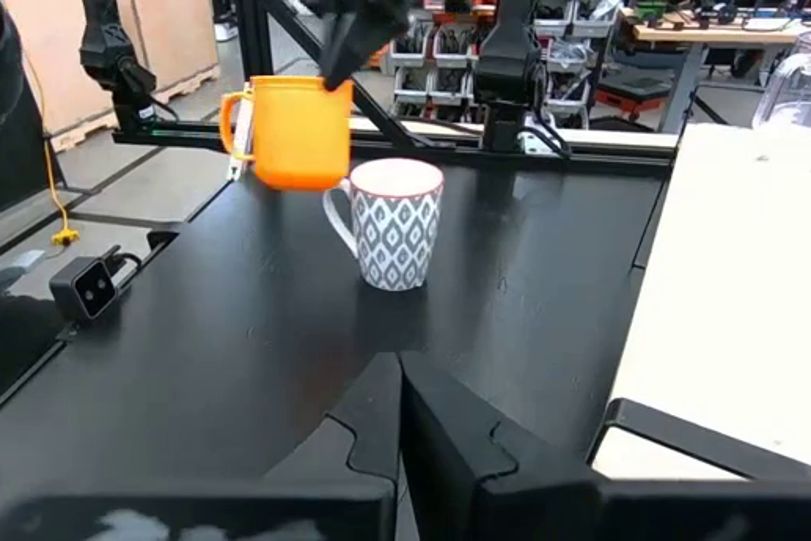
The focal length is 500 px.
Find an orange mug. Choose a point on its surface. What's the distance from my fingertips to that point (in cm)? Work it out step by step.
Where the fingertips would meet: at (394, 370), depth: about 10.9 cm
Orange mug: at (300, 156), depth: about 42.2 cm
Forward = object depth - fingertip depth = 42.2 - 10.9 = 31.3 cm
Right of the fingertips: about -4.8 cm
Down from the fingertips: about -12.6 cm
Straight-line distance = sqrt(forward^2 + right^2 + down^2) = sqrt(31.3^2 + (-4.8)^2 + (-12.6)^2) = 34.1 cm
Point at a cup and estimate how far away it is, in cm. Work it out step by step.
Pixel: (392, 189)
Opposite edges: (383, 159), (383, 288)
Span in the image = 288 - 159 = 129 px
Real span: about 12.0 cm
Depth = focal length * real span / span in the image = 500 * 12.0 / 129 = 46.5 cm
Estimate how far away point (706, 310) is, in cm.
21.8
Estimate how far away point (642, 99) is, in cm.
237.8
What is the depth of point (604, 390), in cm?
37.3
